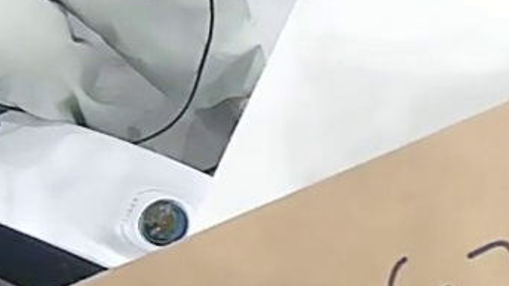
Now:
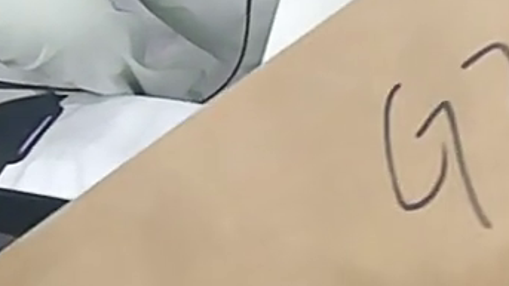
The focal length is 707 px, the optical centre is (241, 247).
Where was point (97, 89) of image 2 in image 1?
[39, 113]
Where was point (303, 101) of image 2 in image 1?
[308, 250]
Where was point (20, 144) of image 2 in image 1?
out of view
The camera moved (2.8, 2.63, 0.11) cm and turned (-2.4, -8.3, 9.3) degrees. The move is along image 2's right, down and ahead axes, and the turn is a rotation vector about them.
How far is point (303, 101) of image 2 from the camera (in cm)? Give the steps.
Same point in image 1: (308, 250)
Lens distortion: small
Without the rotation = (308, 250) rotated by (2.4, 8.3, -9.3) degrees = (410, 201)
Parallax in x = 410 - 303 = 107 px
Pixels from centre = 410 - 241 = 169 px
Depth = (focal length × move right - pixels from centre × move ahead) / parallax = (707 × 2.8 - 169 × 0.11) / 107 = (1979.6 - 18.59) / 107 = 1961.01 / 107 = 18.3 cm
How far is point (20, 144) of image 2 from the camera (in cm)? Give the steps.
Same point in image 1: out of view, so can't triangulate
Depth by eye ≈ 81.4 cm
